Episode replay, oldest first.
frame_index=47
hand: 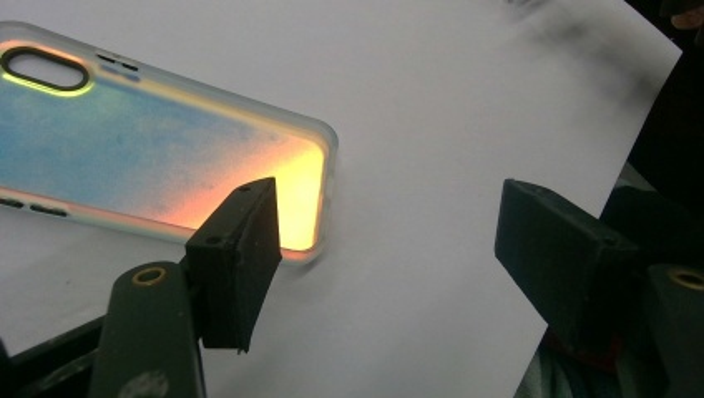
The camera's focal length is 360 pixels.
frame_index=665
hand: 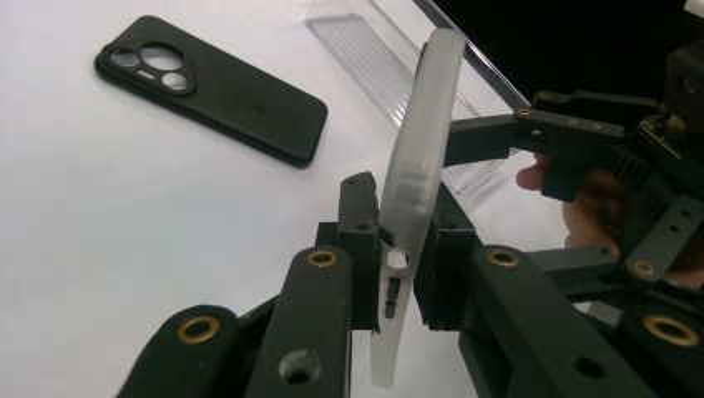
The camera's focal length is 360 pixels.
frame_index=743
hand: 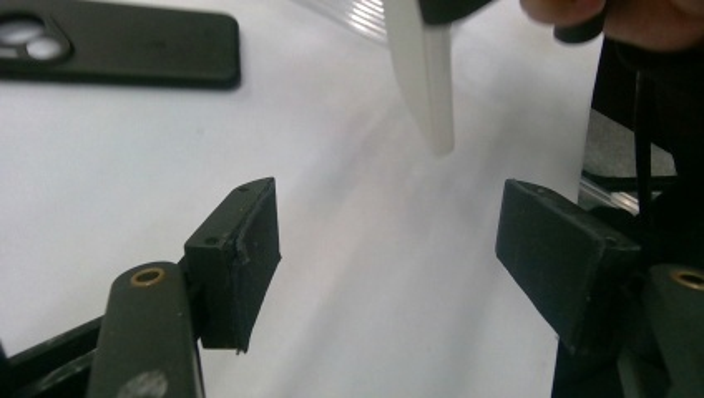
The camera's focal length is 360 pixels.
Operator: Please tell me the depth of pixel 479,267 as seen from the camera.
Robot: 8.7 inches.
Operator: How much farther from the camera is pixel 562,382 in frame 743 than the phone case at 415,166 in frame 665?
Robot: 4.7 inches.
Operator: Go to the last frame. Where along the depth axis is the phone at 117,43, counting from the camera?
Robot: 9.3 inches.
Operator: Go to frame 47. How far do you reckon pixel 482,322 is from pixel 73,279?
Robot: 6.6 inches.
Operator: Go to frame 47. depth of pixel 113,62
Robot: 6.5 inches.
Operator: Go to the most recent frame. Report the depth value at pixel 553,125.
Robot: 12.4 inches.
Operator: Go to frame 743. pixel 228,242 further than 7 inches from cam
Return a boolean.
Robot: False
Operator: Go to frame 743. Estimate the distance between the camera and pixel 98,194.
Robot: 7.5 inches.
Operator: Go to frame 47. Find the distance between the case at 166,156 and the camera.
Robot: 6.1 inches.
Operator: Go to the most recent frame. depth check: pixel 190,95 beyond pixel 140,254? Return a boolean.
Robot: True
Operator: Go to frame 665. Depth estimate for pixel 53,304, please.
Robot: 6.9 inches.
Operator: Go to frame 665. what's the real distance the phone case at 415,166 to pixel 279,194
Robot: 7.7 inches.
